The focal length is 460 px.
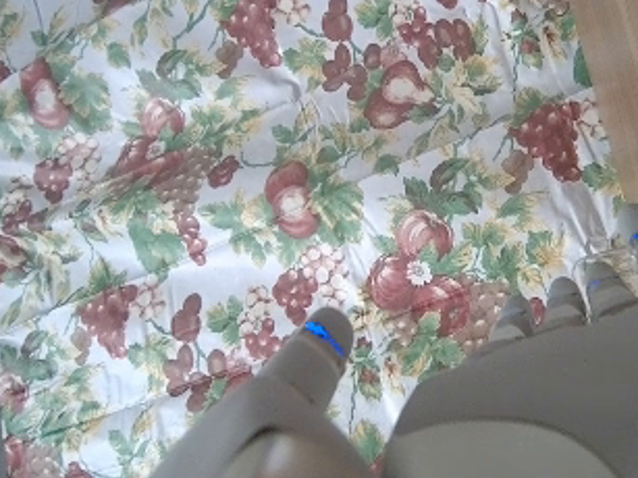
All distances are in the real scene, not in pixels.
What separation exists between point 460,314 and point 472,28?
316 millimetres

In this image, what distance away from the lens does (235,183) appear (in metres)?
0.610

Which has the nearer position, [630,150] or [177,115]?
[630,150]

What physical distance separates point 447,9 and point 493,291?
319mm

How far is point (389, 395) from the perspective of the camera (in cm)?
52.4

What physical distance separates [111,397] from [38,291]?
0.567 feet

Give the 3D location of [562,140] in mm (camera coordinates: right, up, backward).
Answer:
(263, 99, -451)

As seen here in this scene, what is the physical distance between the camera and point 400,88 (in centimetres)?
56.0

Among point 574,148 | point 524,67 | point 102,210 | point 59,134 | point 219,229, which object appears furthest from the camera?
point 59,134

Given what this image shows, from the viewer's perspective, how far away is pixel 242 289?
630 mm

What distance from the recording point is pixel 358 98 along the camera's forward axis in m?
0.583

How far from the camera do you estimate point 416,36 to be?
1.812ft

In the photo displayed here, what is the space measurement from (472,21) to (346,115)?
0.188 m

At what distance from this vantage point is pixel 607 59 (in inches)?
14.21

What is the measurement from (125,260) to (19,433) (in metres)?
0.240

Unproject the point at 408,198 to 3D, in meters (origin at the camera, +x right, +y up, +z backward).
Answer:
(0.101, 0.042, -0.508)

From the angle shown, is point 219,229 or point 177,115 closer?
point 219,229

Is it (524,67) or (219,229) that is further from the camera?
(219,229)

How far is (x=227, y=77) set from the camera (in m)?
0.663

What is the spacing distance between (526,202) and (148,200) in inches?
18.46

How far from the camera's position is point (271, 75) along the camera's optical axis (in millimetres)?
646

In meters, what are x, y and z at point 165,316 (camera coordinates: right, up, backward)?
(-0.179, -0.088, -0.667)

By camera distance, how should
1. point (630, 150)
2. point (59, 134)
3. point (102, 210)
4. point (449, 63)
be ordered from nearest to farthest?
point (630, 150) < point (449, 63) < point (102, 210) < point (59, 134)
